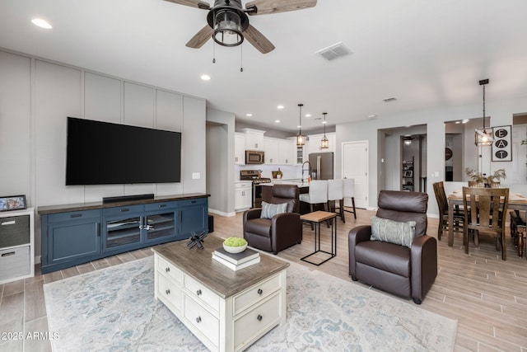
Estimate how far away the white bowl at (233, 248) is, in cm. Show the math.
Opposite edges: (222, 246), (247, 247)
Real size ~ 20.9 cm
Size in the image = sqrt((247 - 222)**2 + (247 - 246)**2) = 25 px
Focal length ~ 240 px
Depth = focal length * real size / size in the image = 240 * 20.9 / 25 = 200.6 cm
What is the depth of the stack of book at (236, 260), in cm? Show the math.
Opposite edges: (211, 257), (260, 257)
Real size ~ 40.5 cm
Size in the image = 260 - 211 = 49 px
Depth = focal length * real size / size in the image = 240 * 40.5 / 49 = 198.4 cm
